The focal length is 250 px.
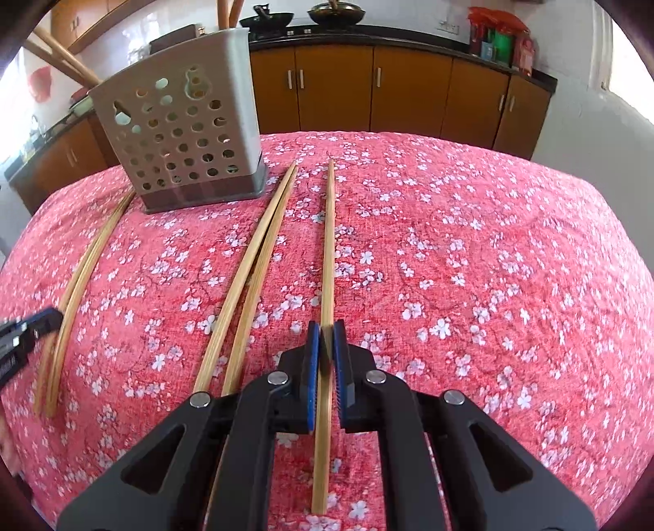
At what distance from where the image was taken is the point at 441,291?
144 millimetres

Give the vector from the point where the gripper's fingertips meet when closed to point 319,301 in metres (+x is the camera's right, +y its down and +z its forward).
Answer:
(-0.005, -0.016, 0.014)

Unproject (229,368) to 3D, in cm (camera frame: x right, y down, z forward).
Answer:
(-5.0, 5.3, 11.5)

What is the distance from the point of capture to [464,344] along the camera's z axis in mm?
122

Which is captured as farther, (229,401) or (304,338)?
(304,338)

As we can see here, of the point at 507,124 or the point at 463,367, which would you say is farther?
the point at 507,124

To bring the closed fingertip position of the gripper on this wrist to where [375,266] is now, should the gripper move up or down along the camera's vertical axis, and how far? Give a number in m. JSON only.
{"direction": "up", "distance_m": 0.036}

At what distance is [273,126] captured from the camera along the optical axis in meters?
1.223

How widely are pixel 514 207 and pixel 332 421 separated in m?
0.251

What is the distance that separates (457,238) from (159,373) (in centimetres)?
22.0

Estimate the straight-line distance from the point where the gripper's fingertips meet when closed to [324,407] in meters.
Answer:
0.039

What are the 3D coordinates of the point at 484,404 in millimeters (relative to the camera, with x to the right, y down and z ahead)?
(83, 73, 98)

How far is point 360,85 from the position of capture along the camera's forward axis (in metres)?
1.031

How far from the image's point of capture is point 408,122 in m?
1.178

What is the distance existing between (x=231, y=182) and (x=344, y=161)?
0.114 m

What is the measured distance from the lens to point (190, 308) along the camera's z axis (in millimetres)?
139

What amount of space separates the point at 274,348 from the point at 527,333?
0.156 meters

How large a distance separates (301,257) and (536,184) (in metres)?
0.328

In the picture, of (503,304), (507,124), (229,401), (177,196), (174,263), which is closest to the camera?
(229,401)

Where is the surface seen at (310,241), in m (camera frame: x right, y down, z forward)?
(-0.011, -0.017, 0.172)

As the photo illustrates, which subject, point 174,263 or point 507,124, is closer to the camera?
point 174,263

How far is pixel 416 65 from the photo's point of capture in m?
0.904

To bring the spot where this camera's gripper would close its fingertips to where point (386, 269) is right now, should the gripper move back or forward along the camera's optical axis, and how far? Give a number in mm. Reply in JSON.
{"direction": "forward", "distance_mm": 27}

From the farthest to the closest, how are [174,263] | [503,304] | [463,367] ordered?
[174,263] > [503,304] > [463,367]

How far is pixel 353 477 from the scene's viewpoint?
84mm

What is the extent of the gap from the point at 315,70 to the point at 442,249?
1248mm

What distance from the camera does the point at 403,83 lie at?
100.0cm
